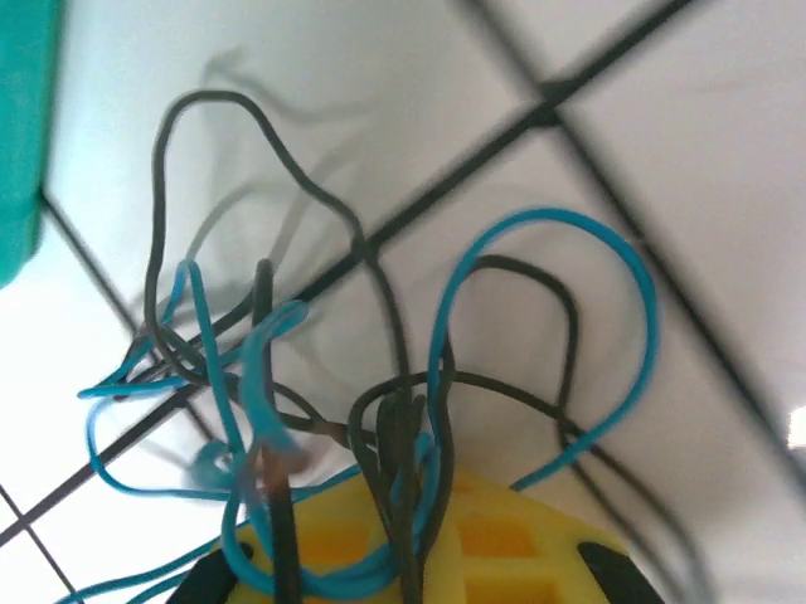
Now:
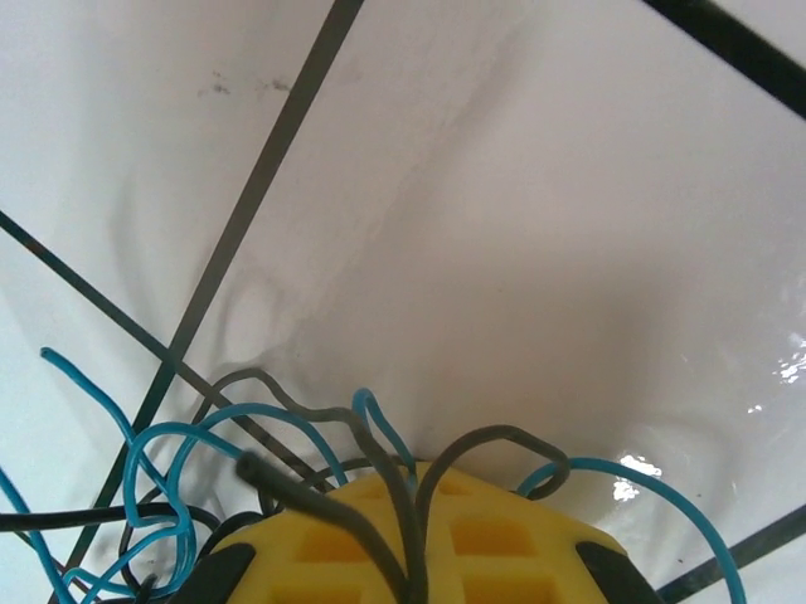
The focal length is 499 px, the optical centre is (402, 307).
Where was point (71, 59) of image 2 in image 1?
out of view
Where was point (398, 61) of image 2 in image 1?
out of view
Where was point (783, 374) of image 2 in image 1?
out of view
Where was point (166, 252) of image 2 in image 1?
out of view
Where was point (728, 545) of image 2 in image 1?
out of view
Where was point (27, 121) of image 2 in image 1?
out of view
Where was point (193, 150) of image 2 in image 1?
out of view
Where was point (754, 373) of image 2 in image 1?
out of view
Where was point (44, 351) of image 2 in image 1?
out of view
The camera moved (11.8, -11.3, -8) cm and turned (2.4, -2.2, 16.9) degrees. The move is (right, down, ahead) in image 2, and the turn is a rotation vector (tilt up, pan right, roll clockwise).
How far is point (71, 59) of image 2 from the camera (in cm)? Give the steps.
Same point in image 1: out of view, so can't triangulate
Depth ~ 8.9 cm
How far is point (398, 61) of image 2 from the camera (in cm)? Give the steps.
Same point in image 1: out of view, so can't triangulate
Depth ~ 7.1 cm
